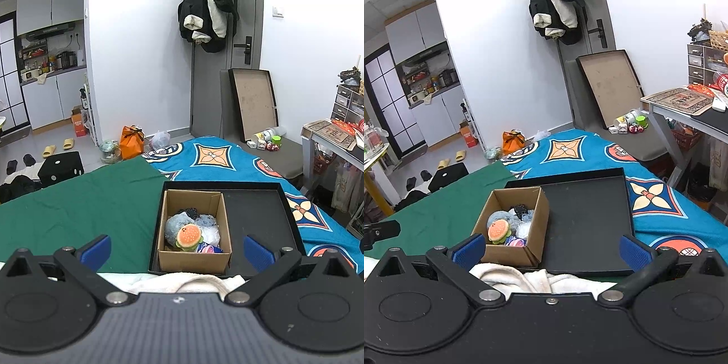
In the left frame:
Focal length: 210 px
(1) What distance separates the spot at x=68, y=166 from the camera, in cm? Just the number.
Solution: 124
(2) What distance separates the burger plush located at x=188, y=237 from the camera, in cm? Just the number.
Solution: 43
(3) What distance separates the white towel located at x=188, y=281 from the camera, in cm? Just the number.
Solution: 37
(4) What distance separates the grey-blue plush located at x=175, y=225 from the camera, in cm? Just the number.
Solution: 47
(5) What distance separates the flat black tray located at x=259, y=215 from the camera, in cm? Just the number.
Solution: 61
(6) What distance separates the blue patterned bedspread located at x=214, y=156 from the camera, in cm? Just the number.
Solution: 89
